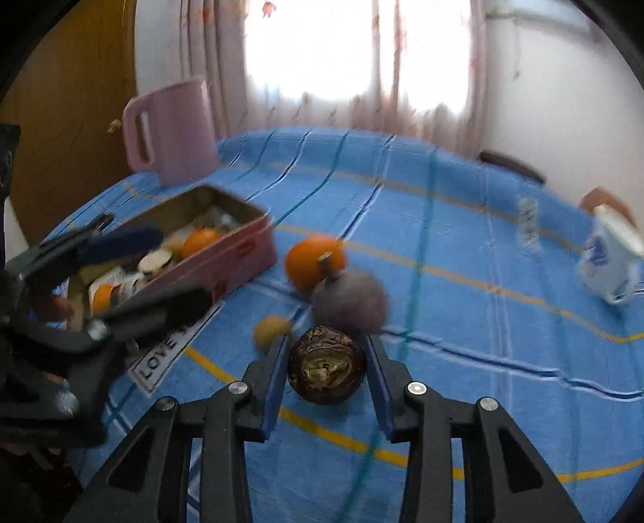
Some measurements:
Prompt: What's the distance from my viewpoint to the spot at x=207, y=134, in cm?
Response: about 39.1 cm

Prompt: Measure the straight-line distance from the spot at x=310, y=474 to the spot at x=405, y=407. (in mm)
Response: about 72 mm

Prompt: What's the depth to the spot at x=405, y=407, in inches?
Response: about 2.7 in

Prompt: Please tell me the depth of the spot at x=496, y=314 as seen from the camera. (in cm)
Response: about 16.3 cm

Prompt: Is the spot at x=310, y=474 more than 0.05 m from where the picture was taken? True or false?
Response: true

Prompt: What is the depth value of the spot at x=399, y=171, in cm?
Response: about 33.1 cm

